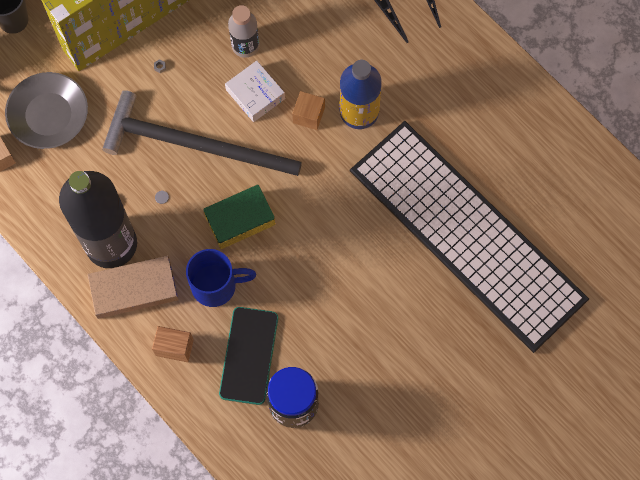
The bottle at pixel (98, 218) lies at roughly 210 cm from the camera.
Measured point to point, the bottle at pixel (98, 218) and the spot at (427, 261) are 56 cm apart.
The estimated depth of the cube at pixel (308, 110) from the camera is 236 cm.
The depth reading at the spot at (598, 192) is 236 cm.
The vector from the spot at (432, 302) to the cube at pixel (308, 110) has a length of 39 cm.
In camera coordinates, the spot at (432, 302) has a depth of 230 cm.
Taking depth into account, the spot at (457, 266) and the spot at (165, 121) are 56 cm apart.
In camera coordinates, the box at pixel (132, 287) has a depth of 229 cm.
